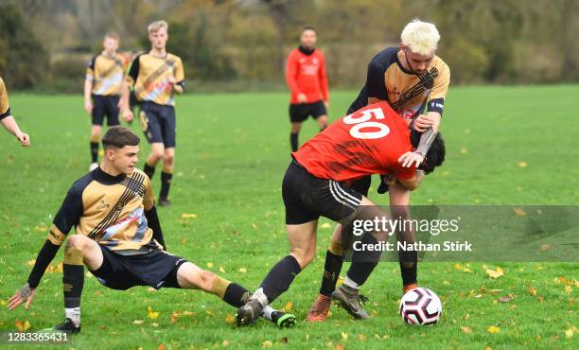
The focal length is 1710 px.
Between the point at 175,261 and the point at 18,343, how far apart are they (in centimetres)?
148

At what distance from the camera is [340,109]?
60531 millimetres

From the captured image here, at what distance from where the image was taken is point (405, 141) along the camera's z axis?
1162 centimetres

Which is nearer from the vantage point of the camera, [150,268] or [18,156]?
[150,268]

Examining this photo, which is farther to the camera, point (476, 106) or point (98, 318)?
point (476, 106)

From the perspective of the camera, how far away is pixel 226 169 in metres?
31.5

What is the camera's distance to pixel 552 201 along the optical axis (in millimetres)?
23187

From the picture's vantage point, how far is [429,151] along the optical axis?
11.9 meters

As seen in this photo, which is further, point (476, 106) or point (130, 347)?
point (476, 106)

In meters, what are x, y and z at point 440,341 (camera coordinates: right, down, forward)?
(0.98, 1.08, 11.14)

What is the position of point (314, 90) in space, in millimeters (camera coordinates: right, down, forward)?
(484, -1633, 33062)

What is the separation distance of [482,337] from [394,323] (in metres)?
1.03

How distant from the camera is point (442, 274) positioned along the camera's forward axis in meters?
15.3

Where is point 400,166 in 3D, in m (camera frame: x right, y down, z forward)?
(0.75, -0.06, 11.59)

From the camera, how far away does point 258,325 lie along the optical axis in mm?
11859

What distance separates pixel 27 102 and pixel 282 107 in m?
13.6

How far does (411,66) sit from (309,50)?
20.5 m

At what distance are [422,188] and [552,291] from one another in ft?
40.6

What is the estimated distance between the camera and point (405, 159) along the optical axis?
11422mm

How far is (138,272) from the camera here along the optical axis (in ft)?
38.8

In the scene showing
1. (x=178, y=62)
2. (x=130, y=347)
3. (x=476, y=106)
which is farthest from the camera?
(x=476, y=106)

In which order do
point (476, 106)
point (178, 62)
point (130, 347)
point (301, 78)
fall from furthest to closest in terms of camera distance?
point (476, 106), point (301, 78), point (178, 62), point (130, 347)

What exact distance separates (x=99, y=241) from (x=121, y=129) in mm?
796
